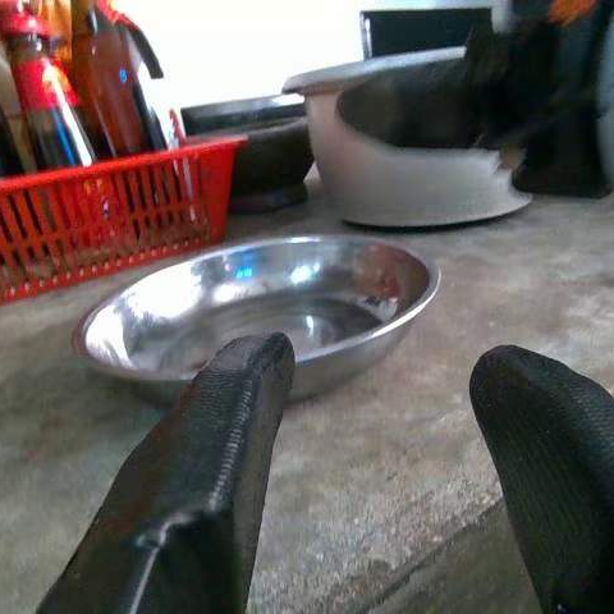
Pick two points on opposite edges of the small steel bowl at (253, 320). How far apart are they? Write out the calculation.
Real size: about 14.3 cm
Edge pixels: (76, 332), (421, 310)
Apparent size = sqrt((421 - 76)^2 + (332 - 310)^2) = 346 px
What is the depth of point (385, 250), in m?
0.277
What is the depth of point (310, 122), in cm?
42.3
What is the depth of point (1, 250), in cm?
35.4
